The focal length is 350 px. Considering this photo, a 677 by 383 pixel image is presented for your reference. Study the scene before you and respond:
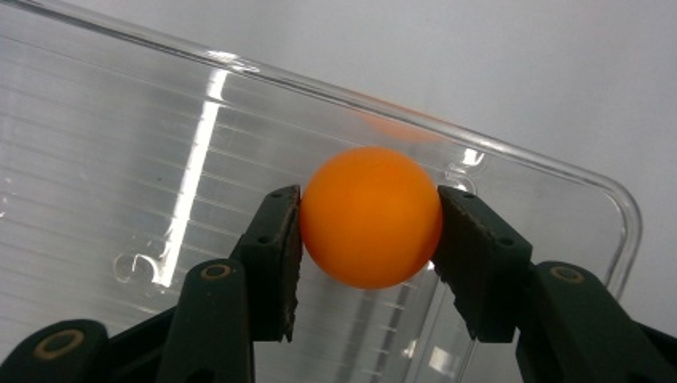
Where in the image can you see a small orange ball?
[368,216]

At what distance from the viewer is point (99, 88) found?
141 mm

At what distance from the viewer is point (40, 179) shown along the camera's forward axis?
0.476 ft

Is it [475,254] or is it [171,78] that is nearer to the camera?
[475,254]

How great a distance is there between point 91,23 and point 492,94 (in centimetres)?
16.7

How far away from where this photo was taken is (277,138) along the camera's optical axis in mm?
144

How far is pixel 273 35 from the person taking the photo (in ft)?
0.464

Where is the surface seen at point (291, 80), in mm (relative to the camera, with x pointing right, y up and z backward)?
(-20, 46, -143)

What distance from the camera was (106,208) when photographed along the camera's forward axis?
0.146 meters

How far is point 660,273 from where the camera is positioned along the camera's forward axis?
0.505 feet

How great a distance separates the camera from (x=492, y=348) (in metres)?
0.158

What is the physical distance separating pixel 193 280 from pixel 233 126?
0.091 meters

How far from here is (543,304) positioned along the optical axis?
0.061 meters

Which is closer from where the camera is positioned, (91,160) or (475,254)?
(475,254)

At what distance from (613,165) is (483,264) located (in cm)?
12.2

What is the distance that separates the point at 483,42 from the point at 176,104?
12.9 centimetres

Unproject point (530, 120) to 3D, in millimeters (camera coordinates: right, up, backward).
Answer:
(82, 30, -147)
